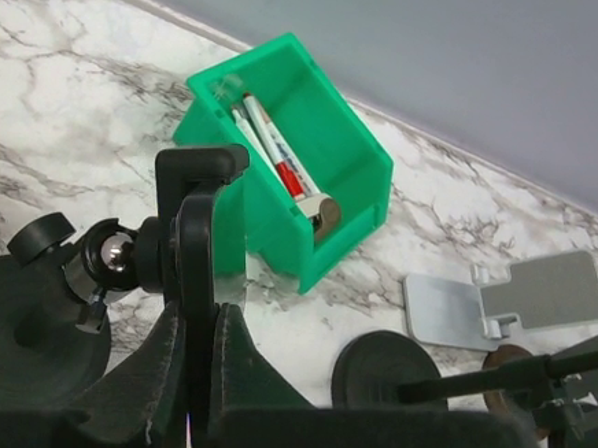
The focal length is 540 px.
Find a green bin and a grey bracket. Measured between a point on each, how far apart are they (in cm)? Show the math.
Green bin: at (343, 158), depth: about 46.8 cm
Grey bracket: at (550, 289), depth: about 44.9 cm
Gap in the image plane: about 20.5 cm
Depth gap = 46.8 - 44.9 = 1.9 cm
Distance = sqrt(gap in the image plane^2 + depth gap^2) = sqrt(20.5^2 + 1.9^2) = 20.6 cm
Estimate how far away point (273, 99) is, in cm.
48.8
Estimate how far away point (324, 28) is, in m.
0.509
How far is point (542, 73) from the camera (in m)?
0.515
